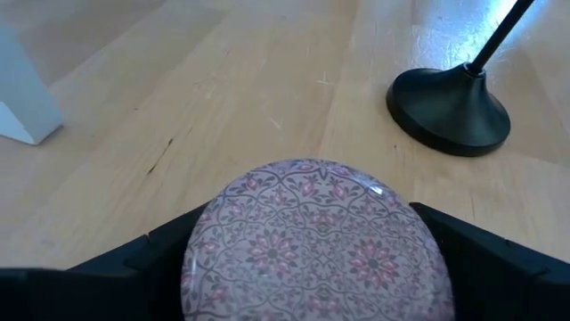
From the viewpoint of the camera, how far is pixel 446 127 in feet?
0.444

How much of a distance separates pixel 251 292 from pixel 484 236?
0.203ft

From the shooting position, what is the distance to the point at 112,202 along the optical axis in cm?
9.9

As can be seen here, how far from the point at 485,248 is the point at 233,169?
84mm

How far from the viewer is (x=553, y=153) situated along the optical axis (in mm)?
143

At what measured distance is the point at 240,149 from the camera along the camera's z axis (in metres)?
0.120

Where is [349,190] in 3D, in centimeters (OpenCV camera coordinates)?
(1.7, 0.7, 7.9)

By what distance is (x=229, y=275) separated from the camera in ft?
0.219

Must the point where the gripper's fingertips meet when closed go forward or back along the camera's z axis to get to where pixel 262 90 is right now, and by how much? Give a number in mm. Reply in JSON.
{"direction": "forward", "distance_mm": 34}

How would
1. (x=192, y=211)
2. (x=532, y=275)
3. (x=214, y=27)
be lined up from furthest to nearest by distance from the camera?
1. (x=214, y=27)
2. (x=192, y=211)
3. (x=532, y=275)

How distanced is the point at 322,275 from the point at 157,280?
38 millimetres

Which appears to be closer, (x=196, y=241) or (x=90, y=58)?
(x=196, y=241)

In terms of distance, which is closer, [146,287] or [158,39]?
[146,287]

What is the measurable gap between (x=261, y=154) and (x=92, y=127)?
7.1 cm

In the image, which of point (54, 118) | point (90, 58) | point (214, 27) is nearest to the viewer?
point (54, 118)

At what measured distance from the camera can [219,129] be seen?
0.411 feet

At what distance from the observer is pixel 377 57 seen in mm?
175

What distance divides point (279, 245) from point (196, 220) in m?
0.028

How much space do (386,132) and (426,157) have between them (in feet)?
0.069

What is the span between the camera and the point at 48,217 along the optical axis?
9.2cm

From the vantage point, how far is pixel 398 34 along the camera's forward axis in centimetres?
19.5

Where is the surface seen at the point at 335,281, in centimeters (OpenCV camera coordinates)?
(1.1, 2.8, 6.8)

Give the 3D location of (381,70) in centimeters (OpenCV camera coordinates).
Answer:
(5.4, -5.4, 16.7)

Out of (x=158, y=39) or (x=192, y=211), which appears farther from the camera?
(x=158, y=39)

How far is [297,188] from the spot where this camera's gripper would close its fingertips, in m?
0.035

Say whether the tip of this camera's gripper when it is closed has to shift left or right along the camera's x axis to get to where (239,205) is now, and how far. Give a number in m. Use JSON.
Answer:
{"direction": "left", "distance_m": 0.023}

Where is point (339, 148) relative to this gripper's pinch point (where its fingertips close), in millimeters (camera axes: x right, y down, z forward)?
(13, -26, 18)
